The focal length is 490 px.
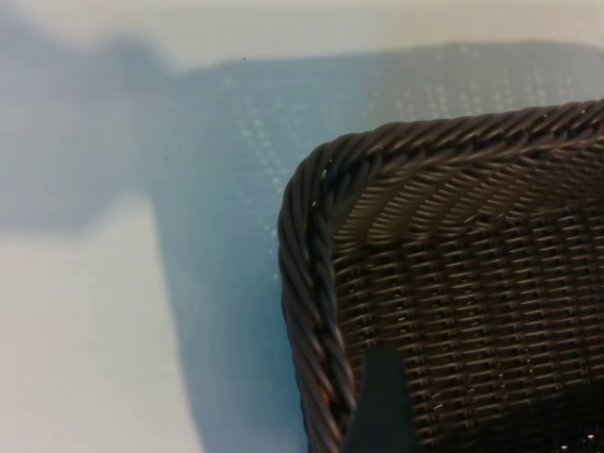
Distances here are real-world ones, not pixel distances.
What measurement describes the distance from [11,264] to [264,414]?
0.074 m

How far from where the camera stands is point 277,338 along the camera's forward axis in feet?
0.447

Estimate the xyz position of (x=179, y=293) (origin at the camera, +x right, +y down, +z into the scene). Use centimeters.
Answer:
(-3.3, 2.1, 12.8)

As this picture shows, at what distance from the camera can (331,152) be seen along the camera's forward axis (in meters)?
0.101

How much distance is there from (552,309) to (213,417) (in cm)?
10.7

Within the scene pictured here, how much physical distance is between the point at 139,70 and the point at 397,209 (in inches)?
3.06

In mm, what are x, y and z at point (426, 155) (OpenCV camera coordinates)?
(26, -13, 107)

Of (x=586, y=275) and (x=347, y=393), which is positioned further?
(x=586, y=275)

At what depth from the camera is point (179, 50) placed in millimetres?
135

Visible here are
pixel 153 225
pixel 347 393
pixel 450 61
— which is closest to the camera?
pixel 347 393

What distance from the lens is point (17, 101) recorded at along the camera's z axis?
4.66 inches

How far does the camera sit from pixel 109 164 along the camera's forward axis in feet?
0.409

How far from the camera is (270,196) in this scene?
140 mm

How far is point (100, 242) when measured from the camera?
0.400ft

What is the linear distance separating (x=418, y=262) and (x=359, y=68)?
2.52 inches

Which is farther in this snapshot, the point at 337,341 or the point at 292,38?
the point at 292,38

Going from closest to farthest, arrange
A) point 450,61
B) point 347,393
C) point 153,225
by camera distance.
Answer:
1. point 347,393
2. point 153,225
3. point 450,61

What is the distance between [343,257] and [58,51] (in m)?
0.091

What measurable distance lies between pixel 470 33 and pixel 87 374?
0.524 feet

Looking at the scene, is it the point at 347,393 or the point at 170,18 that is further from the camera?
the point at 170,18

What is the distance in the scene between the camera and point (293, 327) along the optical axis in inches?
3.87

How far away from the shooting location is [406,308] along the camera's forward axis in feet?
0.466

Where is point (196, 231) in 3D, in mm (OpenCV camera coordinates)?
(-30, 5, 131)
